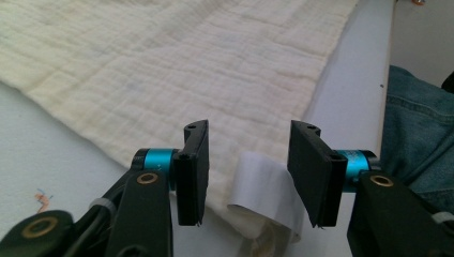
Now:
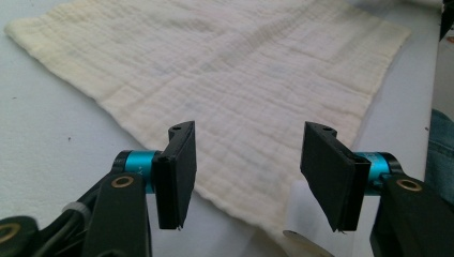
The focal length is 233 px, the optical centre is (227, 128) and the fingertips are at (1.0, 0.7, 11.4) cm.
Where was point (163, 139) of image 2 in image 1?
[100, 125]
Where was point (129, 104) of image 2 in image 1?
[61, 91]
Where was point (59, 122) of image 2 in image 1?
out of view
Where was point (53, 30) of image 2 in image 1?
out of view
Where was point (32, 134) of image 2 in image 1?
out of view
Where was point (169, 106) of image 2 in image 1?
[108, 89]
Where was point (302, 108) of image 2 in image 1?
[254, 77]
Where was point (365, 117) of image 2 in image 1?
[320, 79]
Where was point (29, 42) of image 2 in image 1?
out of view
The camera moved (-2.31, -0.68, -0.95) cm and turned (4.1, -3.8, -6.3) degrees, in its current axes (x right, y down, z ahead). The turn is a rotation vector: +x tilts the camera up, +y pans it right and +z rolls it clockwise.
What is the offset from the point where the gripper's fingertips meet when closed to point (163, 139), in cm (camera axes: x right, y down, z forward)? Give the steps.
Same point in image 1: (100, 125)
Lens distortion: small
Without the rotation = (100, 125) rotated by (-4.1, 3.8, 6.3) degrees = (120, 129)
Disparity in x = 120 - 163 = -43 px
Pixels from centre = 120 - 227 = -107 px
Depth = (focal length * move right - pixels from centre * move ahead) / disparity = (233 * (-2.31) - (-107) * (-0.95)) / (-43) = (-538.23 - 101.65) / (-43) = -639.88 / (-43) = 14.9 cm
Right of the camera = (x - centre x) * depth / focal length = (163 - 227) * 14.9 / 233 = -4.1 cm
Down from the camera = (y - centre y) * depth / focal length = (139 - 128) * 14.9 / 233 = 0.7 cm
From the fingertips = (right, down, depth) - fingertips = (-4.1, 0.7, 14.9) - (1.0, 0.7, 11.4) = (-5.1, 0.0, 3.5) cm
Between the fingers? no
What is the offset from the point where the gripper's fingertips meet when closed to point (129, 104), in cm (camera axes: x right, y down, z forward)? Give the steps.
Same point in image 1: (61, 91)
Lens distortion: small
Without the rotation = (61, 91) rotated by (-4.1, 3.8, 6.3) degrees = (89, 93)
Disparity in x = 89 - 129 = -40 px
Pixels from centre = 89 - 227 = -138 px
Depth = (focal length * move right - pixels from centre * move ahead) / disparity = (233 * (-2.31) - (-138) * (-0.95)) / (-40) = (-538.23 - 131.1) / (-40) = -669.33 / (-40) = 16.7 cm
Right of the camera = (x - centre x) * depth / focal length = (129 - 227) * 16.7 / 233 = -7.0 cm
Down from the camera = (y - centre y) * depth / focal length = (104 - 128) * 16.7 / 233 = -1.7 cm
From the fingertips = (right, down, depth) - fingertips = (-7.0, -1.7, 16.7) - (1.0, 0.7, 11.4) = (-8.0, -2.4, 5.3) cm
Between the fingers? no
